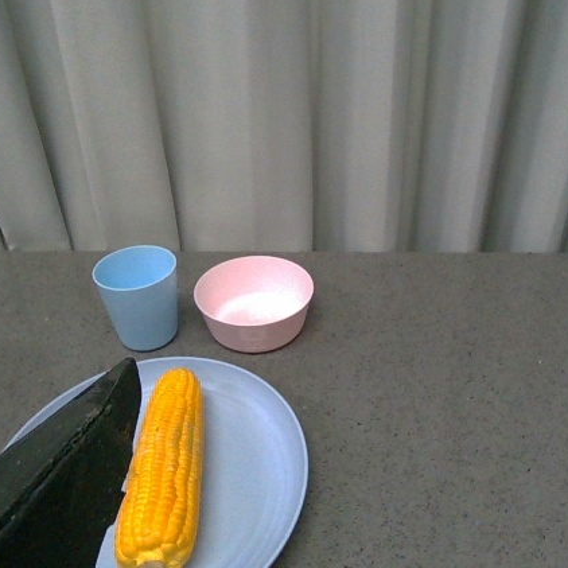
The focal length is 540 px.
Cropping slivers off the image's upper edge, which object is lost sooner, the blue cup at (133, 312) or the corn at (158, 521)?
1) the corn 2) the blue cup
2
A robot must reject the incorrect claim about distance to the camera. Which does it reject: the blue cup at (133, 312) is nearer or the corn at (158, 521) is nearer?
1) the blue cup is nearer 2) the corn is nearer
1
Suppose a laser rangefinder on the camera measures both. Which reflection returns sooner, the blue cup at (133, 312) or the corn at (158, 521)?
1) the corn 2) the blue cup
1
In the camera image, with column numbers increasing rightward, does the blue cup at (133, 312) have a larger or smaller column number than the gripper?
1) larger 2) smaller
2
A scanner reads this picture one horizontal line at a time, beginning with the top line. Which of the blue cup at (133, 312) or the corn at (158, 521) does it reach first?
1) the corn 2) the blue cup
2
